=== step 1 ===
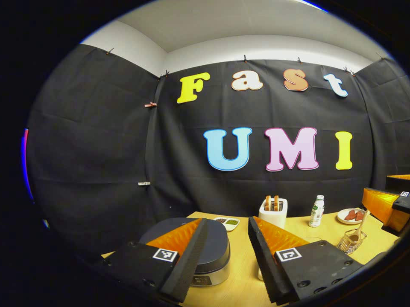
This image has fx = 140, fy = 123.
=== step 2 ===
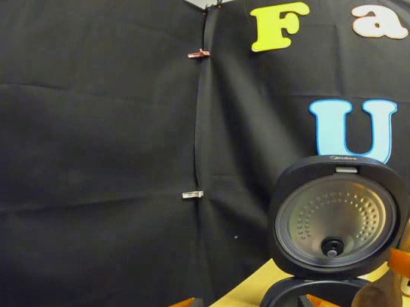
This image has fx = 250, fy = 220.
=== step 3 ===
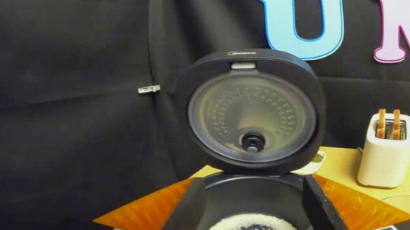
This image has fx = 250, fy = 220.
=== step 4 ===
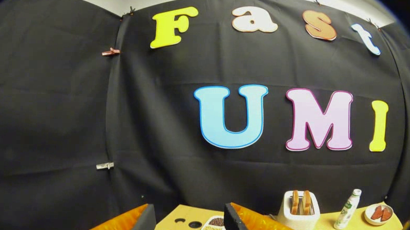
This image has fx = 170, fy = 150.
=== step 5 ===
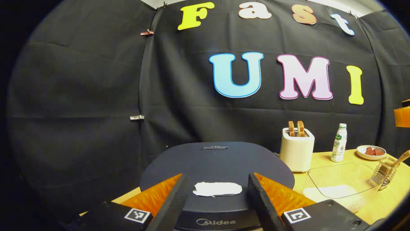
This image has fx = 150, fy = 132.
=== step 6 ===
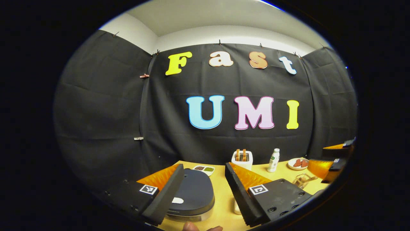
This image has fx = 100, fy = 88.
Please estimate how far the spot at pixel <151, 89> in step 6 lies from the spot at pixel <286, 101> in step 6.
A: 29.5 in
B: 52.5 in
B: 52.5 in
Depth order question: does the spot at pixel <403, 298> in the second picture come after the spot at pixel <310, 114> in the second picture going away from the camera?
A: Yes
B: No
B: No
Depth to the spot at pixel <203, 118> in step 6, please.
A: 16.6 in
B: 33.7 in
B: 33.7 in
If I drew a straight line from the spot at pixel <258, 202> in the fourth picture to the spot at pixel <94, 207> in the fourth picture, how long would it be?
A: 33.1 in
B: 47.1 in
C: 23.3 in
A: 33.1 in
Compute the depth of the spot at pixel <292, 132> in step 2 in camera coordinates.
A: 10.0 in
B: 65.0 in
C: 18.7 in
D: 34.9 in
D: 34.9 in
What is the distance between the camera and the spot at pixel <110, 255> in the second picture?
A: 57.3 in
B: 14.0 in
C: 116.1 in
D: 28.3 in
D: 28.3 in
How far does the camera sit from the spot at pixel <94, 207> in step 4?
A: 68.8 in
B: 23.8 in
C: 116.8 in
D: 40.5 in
B: 23.8 in
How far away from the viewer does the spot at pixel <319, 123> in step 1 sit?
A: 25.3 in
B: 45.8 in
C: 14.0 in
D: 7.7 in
A: 25.3 in
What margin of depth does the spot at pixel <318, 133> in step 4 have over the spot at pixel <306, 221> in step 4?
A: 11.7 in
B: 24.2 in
A: 11.7 in
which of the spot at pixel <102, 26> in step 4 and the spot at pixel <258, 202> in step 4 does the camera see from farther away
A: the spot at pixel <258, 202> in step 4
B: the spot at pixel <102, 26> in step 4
B: the spot at pixel <102, 26> in step 4
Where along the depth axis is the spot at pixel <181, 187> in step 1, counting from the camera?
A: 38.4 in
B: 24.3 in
A: 38.4 in
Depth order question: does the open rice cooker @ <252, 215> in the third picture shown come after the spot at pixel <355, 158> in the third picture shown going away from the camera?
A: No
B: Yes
A: No
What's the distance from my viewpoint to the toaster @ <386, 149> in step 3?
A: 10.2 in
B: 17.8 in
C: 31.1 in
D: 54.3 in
B: 17.8 in
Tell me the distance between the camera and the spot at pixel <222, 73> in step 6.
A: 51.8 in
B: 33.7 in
B: 33.7 in
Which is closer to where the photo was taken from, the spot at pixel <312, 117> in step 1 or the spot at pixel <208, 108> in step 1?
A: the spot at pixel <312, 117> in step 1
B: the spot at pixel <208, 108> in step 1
A: the spot at pixel <312, 117> in step 1
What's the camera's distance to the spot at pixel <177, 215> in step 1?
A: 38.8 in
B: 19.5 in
A: 38.8 in
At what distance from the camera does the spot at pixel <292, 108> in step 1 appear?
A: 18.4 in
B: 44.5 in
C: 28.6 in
C: 28.6 in
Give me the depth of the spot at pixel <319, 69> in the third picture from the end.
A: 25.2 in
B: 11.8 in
A: 25.2 in
